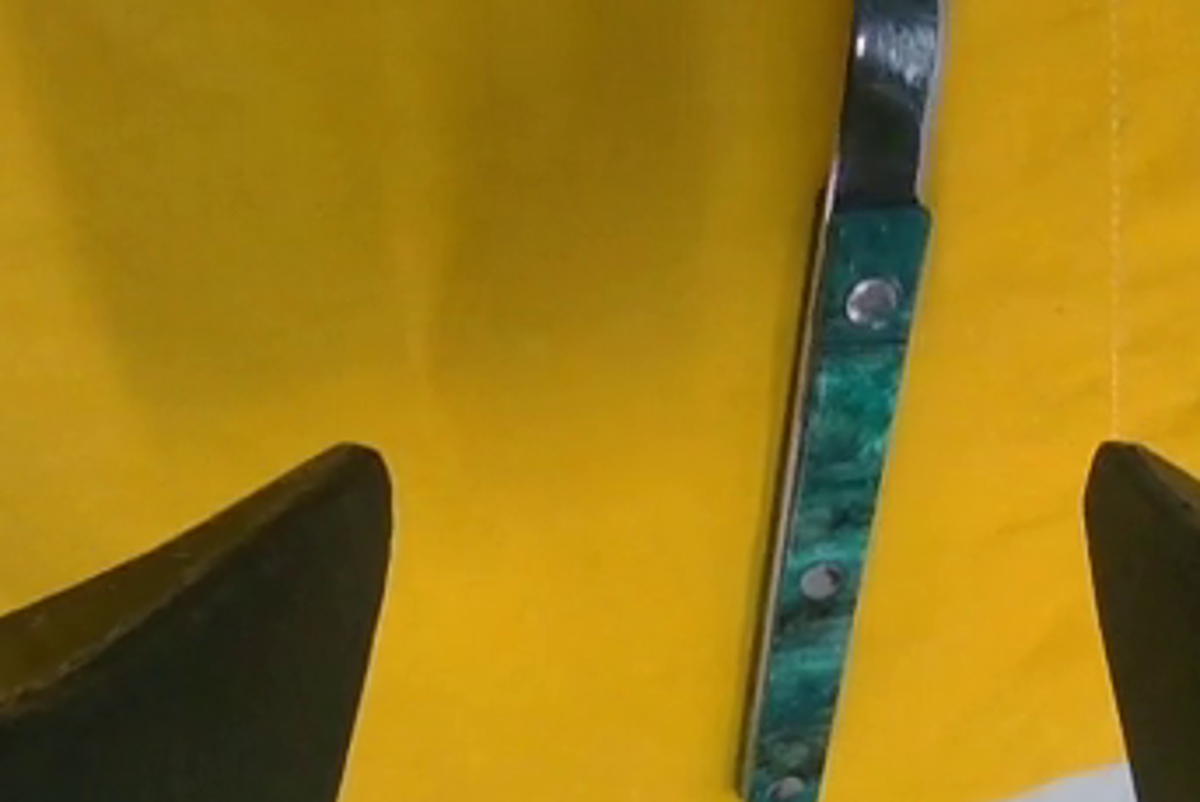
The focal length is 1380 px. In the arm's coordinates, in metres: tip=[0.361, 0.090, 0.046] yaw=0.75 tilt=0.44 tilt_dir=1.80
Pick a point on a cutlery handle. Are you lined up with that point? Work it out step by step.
Cutlery handle: pixel (865, 257)
Spot straight below the gripper: (688, 348)
Error right in the image ≈ 0.020 m
Error up in the image ≈ 0.014 m
Image right, in the arm's axes = (cos(yaw), sin(yaw)) = (cos(0.75), sin(0.75)) = (0.732, 0.682)
Image up, in the arm's axes = (-sin(yaw), cos(yaw)) = (-0.682, 0.732)
Move = error right × image right + error up × image up = 0.020 × (0.732, 0.682) + 0.014 × (-0.682, 0.732) = (0.005, 0.024) m
Goal = tip + move = (0.361, 0.090) + (0.005, 0.024) = (0.366, 0.114) m
Distance to move = √(0.005² + 0.024²) = 0.025 m
Lined up (within 0.02 m)? 0.025 ≥ 0.02, so no
